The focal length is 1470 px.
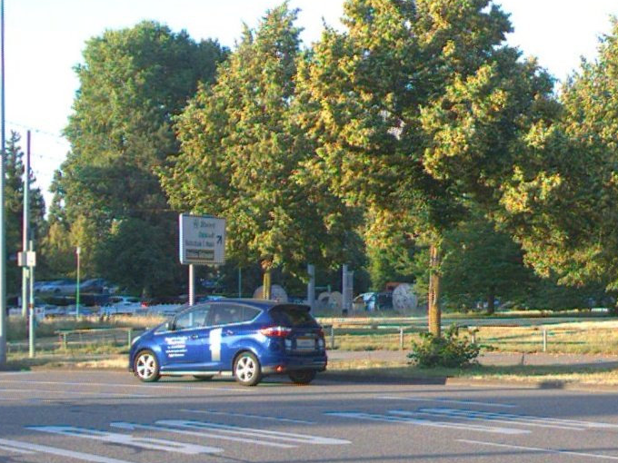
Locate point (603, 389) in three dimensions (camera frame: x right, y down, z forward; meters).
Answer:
(5.37, 2.75, 26.47)

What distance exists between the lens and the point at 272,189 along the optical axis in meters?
44.1

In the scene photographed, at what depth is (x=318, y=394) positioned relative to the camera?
2524 centimetres

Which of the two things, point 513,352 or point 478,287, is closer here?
point 513,352

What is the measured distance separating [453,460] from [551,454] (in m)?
1.18

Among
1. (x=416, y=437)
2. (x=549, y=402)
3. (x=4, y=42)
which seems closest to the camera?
(x=416, y=437)

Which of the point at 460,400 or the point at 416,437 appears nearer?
the point at 416,437

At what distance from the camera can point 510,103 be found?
1229 inches

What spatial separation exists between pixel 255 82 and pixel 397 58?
13659mm

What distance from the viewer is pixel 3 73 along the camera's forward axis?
125 feet

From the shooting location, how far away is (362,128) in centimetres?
3043

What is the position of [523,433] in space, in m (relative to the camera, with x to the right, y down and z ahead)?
(2.56, 2.33, 17.51)

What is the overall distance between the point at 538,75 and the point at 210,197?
1488 centimetres

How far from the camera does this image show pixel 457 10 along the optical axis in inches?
1255

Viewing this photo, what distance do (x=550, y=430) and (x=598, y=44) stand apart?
22.9 metres

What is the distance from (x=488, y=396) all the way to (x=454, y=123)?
7.97m

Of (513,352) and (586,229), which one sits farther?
(513,352)

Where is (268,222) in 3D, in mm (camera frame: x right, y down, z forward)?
(-1177, -250, 44433)

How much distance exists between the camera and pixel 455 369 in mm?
32155

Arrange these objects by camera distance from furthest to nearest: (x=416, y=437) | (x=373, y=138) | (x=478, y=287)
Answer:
(x=478, y=287) → (x=373, y=138) → (x=416, y=437)

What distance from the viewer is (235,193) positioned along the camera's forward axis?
155 feet

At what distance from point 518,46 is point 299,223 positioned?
1335 centimetres

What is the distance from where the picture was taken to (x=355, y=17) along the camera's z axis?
32967mm
